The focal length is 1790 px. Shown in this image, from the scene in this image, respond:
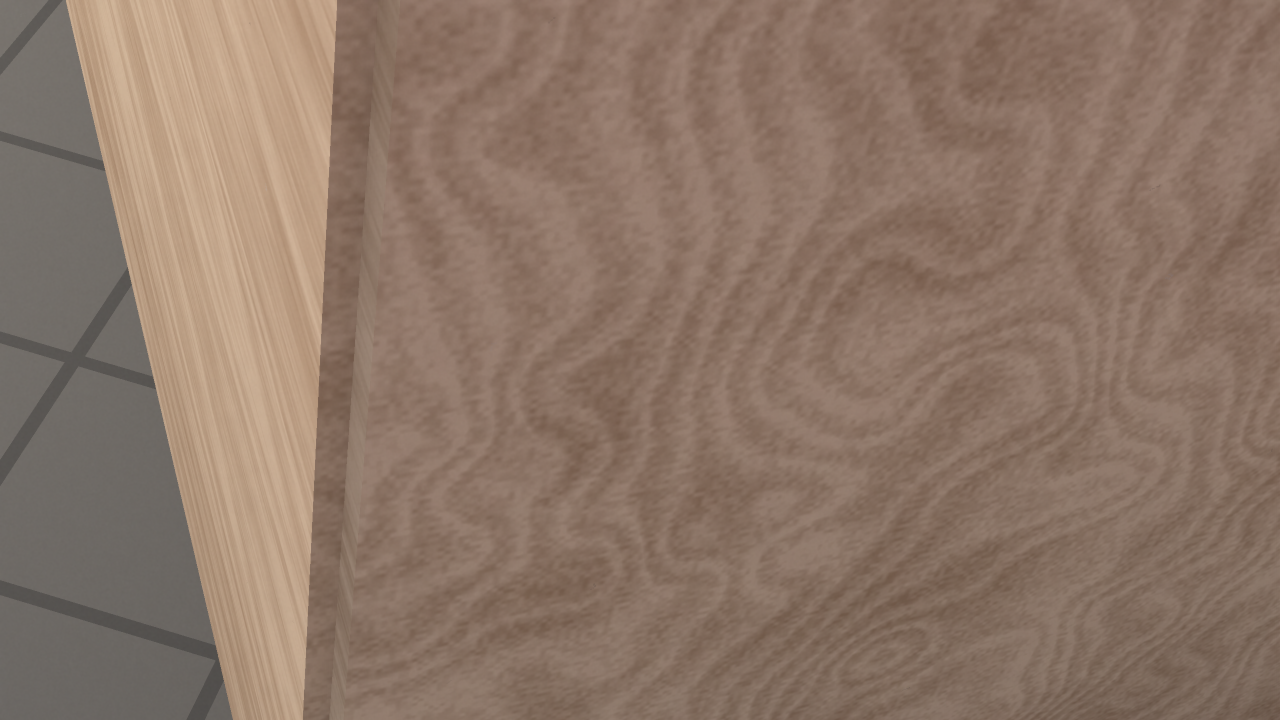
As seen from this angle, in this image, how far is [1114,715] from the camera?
0.307m

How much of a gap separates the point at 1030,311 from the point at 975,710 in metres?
0.100

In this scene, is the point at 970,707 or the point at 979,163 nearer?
the point at 979,163

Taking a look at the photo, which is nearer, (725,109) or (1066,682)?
(725,109)

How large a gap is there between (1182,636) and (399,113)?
18.9cm

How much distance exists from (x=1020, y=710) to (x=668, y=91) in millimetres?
165

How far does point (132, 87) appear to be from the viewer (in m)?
0.316

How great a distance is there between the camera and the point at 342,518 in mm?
201

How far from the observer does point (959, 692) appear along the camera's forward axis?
0.278m

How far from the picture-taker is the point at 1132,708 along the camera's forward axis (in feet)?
1.007

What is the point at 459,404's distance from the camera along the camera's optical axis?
183 millimetres

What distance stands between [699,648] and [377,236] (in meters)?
0.096

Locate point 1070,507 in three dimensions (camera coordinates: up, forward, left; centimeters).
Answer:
(-2.0, 24.5, -5.9)

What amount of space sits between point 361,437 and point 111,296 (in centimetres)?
20.7

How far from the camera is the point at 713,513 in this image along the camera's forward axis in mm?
215

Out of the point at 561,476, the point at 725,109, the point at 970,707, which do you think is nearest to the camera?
the point at 725,109

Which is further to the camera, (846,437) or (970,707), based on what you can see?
(970,707)

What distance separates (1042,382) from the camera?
219 mm

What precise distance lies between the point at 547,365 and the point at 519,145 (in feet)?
0.103

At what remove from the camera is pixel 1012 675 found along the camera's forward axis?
28.0 centimetres

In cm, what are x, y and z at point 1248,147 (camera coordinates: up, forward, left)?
(2.3, 19.7, -6.7)

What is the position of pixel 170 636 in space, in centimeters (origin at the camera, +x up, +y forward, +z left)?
(-5.0, 32.1, 8.4)

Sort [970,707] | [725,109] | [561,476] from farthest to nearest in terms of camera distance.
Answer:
[970,707]
[561,476]
[725,109]
